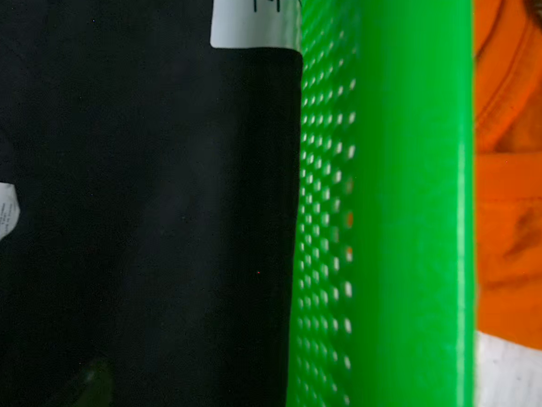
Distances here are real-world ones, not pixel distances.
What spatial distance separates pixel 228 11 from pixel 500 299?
15.7cm

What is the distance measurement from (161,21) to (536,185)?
17.0 centimetres

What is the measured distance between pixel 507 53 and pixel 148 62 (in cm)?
15.2

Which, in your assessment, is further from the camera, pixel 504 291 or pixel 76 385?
pixel 504 291

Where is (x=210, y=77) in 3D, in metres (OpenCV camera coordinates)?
(-0.027, -0.052, 0.136)

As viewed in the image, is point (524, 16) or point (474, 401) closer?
point (474, 401)

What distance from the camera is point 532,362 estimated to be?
132 millimetres

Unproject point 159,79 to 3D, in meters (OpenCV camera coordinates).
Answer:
(-0.051, -0.052, 0.138)

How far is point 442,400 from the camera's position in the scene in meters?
0.05

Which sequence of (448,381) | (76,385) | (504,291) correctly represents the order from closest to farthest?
(448,381)
(76,385)
(504,291)

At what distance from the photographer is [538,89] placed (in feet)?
0.42

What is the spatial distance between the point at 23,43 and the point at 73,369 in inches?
6.08

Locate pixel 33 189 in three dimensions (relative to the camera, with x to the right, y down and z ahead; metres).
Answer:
(-0.121, -0.007, 0.154)

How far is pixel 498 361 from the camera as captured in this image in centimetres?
13.4

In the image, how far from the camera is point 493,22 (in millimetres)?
131

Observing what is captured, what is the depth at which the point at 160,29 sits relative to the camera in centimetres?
14.0

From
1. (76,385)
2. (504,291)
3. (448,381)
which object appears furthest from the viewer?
(504,291)

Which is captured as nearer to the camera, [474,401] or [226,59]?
[474,401]

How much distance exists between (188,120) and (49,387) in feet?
0.46

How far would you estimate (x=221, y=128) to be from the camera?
13.5 cm

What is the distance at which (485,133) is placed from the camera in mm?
128

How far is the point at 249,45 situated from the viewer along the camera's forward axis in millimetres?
131

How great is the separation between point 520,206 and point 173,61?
15.6 centimetres
